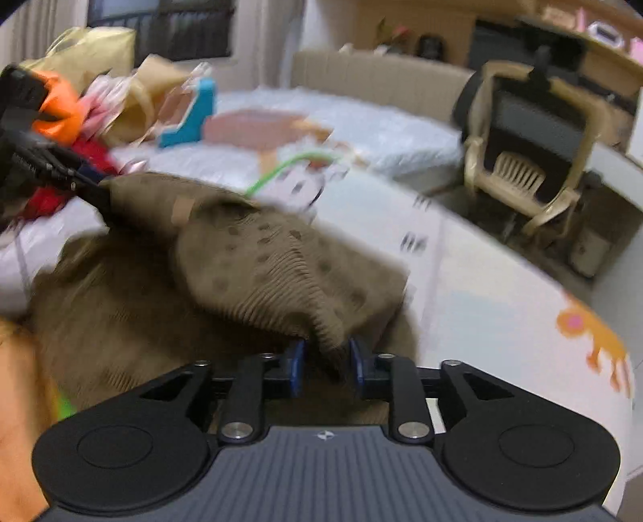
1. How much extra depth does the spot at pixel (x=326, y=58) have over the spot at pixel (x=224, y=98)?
0.28 m
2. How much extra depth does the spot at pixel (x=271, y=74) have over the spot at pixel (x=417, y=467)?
2.32 m
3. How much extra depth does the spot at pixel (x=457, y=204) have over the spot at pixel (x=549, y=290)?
0.96 m
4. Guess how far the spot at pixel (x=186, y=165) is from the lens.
0.55 m
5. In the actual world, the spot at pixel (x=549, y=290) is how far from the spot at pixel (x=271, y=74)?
2.92 m
